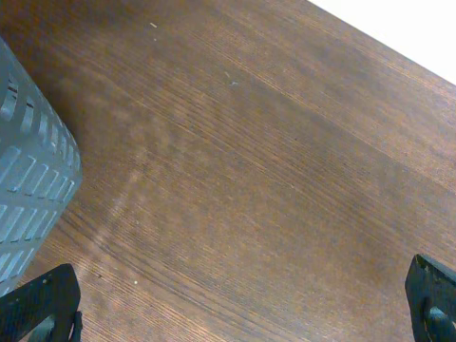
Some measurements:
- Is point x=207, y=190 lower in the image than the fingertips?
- No
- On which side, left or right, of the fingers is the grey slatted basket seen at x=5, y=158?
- Left
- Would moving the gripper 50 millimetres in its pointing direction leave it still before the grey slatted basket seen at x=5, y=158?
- Yes
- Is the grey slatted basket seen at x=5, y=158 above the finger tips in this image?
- Yes
